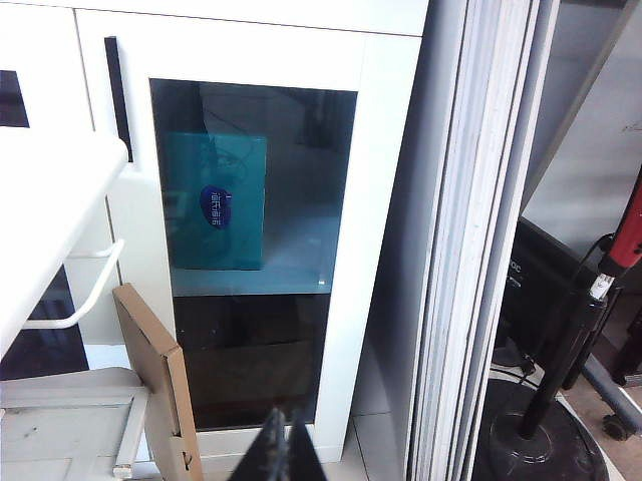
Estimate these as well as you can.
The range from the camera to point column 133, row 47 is 20.6 in.
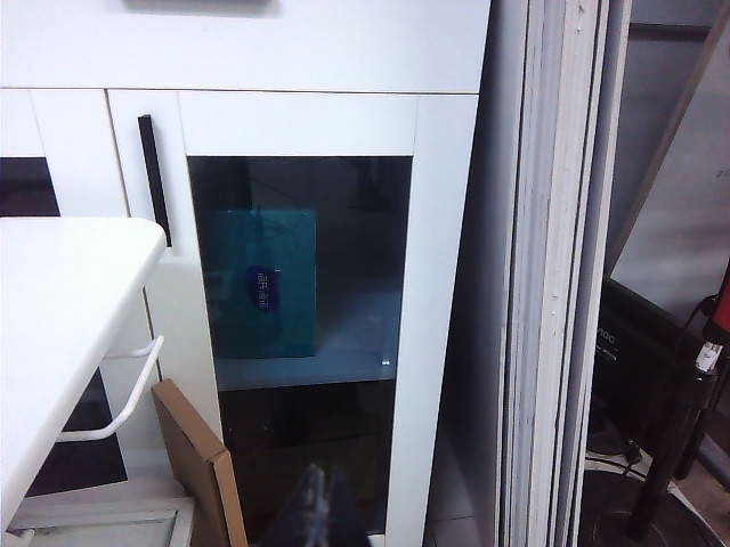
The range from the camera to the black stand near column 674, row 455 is 35.8 in.
